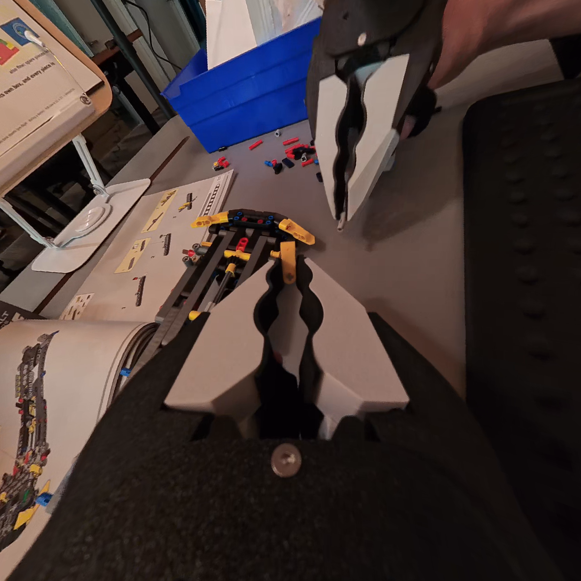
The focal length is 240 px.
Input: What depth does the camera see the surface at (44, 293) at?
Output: roughly 37.0 centimetres
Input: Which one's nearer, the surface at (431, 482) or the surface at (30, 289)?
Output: the surface at (431, 482)
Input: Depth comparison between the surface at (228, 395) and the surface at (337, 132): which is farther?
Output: the surface at (337, 132)
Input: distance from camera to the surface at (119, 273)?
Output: roughly 31.9 centimetres
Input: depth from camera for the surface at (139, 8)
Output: roughly 353.6 centimetres
